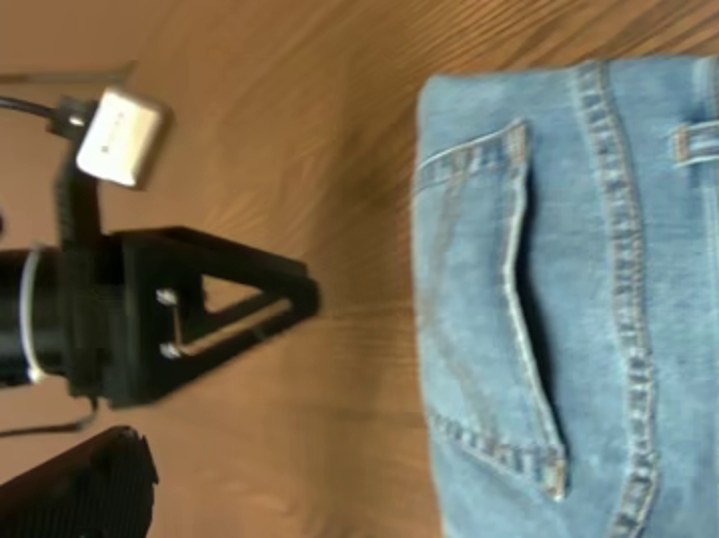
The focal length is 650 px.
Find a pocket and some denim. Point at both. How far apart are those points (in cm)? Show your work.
Pocket: pixel (489, 415), depth ≈ 26.7 cm
Denim: pixel (685, 249), depth ≈ 19.6 cm
Gap across the image ≈ 9.0 cm
Depth gap = 26.7 − 19.6 = 7.1 cm
Distance = √(gap across the image² + depth gap²) = √(9.0² + 7.1²) = 11.5 cm
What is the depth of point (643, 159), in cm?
20.2
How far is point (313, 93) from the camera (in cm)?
49.2
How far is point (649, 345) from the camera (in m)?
0.208
